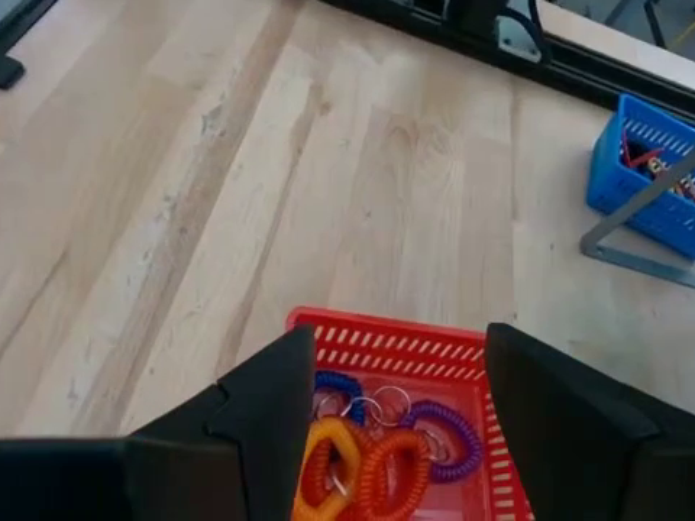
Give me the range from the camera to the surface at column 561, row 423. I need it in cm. Around 7.3 centimeters
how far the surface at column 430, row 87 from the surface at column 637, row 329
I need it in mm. Around 290 millimeters
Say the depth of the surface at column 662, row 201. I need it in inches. Around 15.4 inches
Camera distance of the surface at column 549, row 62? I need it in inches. Around 19.9 inches
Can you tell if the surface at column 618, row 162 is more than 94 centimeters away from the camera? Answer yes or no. No
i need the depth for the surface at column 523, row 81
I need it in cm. Around 51.2 centimeters
